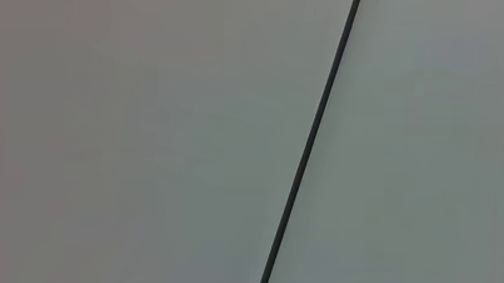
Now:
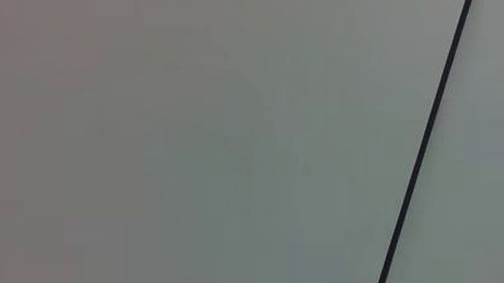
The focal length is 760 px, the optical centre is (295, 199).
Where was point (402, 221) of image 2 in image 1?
[307, 147]
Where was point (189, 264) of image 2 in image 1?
[83, 188]
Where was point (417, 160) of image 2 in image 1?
[323, 86]
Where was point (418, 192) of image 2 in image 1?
[324, 118]
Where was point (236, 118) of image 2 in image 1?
[134, 37]
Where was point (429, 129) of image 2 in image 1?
[336, 54]
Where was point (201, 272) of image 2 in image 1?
[97, 196]
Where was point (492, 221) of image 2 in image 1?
[397, 147]
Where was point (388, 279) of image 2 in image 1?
[292, 206]
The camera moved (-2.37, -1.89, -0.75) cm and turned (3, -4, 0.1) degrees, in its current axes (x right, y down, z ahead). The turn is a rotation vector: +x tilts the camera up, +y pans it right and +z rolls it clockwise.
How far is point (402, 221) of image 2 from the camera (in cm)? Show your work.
Match in image 1: (307, 147)
Lens distortion: small
Without the rotation = (307, 147) rotated by (-3, 4, -0.1) degrees = (360, 187)
Shift in x = 360 - 402 = -42 px
Pixels from centre = 360 - 295 = 65 px
Depth = (focal length * move right - pixels from centre * move ahead) / shift = (760 * (-2.37) - 65 * (-0.75)) / (-42) = (-1801.2 - (-48.75)) / (-42) = -1752.45 / (-42) = 41.7 cm
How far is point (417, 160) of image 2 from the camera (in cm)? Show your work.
Match in image 1: (323, 86)
Lens distortion: small
Without the rotation = (323, 86) rotated by (-3, 4, -0.1) degrees = (376, 126)
Shift in x = 376 - 417 = -41 px
Pixels from centre = 376 - 295 = 81 px
Depth = (focal length * move right - pixels from centre * move ahead) / shift = (760 * (-2.37) - 81 * (-0.75)) / (-41) = (-1801.2 - (-60.75)) / (-41) = -1740.45 / (-41) = 42.5 cm
